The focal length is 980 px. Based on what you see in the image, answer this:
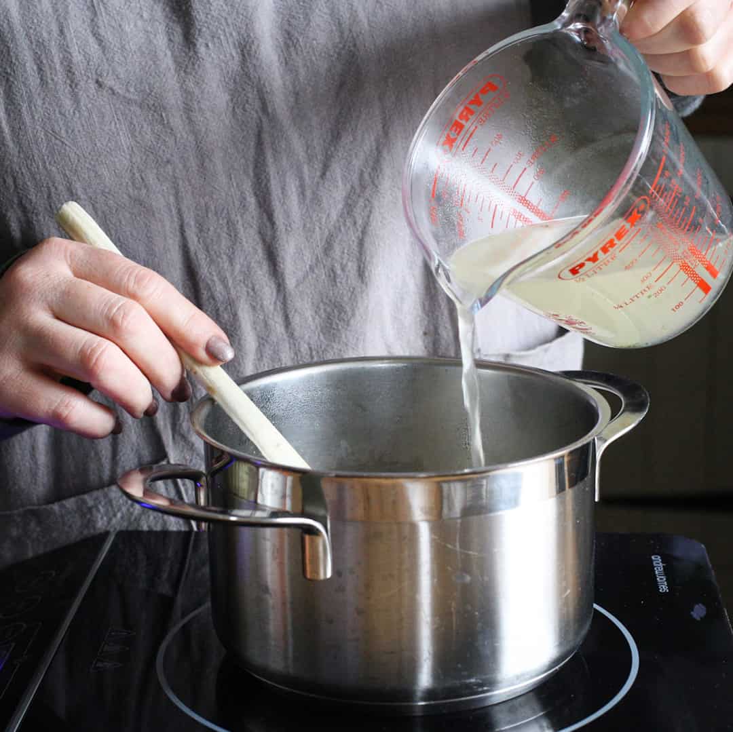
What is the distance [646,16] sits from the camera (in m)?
0.62

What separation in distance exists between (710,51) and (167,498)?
1.57ft

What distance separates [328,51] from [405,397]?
0.31m

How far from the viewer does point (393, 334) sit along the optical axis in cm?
89

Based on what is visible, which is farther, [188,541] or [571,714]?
[188,541]

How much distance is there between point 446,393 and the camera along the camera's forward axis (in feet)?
2.38

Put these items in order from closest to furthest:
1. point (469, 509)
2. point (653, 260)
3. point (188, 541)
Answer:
point (469, 509)
point (653, 260)
point (188, 541)

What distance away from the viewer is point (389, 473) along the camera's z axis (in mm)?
469

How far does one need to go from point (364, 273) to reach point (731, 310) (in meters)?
0.85

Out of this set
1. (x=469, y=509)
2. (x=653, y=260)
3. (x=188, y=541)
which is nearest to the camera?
(x=469, y=509)

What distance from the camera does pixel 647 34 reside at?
0.63m

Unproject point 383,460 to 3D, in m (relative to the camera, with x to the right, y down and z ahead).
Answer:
(0.01, 0.07, 0.76)

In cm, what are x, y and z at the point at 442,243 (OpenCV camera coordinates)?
(5, -8, 67)

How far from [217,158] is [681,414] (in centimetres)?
101

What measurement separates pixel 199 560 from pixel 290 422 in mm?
143

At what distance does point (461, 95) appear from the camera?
0.67 meters

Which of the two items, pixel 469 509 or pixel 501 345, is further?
pixel 501 345

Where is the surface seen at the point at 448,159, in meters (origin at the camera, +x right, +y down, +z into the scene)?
(0.06, -0.14, 0.68)

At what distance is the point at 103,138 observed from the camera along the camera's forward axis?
2.64ft

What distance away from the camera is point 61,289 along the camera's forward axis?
2.11ft

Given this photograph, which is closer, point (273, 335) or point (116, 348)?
point (116, 348)

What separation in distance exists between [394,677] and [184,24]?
55 centimetres

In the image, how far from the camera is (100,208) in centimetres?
82
